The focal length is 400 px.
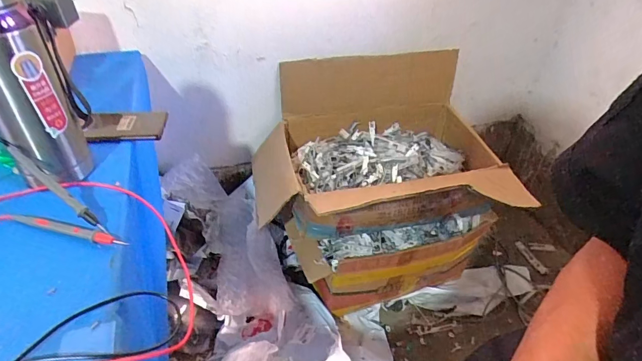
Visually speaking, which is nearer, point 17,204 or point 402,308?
point 17,204

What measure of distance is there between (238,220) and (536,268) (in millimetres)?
883

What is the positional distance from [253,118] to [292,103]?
0.360 ft

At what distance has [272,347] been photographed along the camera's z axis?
33.01 inches

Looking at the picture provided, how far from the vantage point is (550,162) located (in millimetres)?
1257

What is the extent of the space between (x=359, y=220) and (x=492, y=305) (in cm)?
48.1

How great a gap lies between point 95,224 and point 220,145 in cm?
65.6

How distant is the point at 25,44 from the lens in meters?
0.405

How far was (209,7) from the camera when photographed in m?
0.870

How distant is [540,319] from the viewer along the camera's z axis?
1.027ft

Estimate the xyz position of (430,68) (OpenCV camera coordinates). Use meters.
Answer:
(0.277, -0.284, 1.002)

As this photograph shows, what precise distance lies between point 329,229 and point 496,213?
434 mm

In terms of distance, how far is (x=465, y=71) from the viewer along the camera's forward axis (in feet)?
3.468

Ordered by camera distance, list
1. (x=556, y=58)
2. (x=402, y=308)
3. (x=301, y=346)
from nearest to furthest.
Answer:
(x=301, y=346)
(x=402, y=308)
(x=556, y=58)

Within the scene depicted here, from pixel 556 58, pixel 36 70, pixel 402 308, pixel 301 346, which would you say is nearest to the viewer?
pixel 36 70

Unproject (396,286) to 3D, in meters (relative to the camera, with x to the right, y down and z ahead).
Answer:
(0.191, 0.270, 1.007)

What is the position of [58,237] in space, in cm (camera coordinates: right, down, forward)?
(-28.0, 6.1, 42.1)

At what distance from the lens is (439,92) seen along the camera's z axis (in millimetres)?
1061

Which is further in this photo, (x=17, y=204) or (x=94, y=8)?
(x=94, y=8)

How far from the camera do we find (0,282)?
384 millimetres

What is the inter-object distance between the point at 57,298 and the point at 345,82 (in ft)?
2.523

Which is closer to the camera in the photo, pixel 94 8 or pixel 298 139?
pixel 94 8

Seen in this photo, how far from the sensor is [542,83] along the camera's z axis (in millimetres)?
1230
